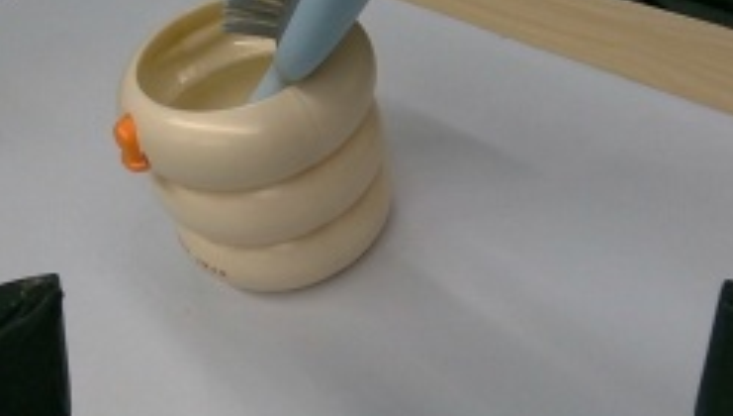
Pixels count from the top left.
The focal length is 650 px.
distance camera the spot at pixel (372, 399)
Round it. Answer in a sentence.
It's 25 centimeters away.
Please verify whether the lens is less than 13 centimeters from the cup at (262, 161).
No
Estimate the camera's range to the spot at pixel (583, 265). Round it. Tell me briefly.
Somewhere near 28 centimeters.
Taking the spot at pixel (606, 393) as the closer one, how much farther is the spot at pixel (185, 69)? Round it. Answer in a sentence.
I'd say 4 centimeters.
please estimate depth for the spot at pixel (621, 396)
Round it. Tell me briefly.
Around 24 centimeters.
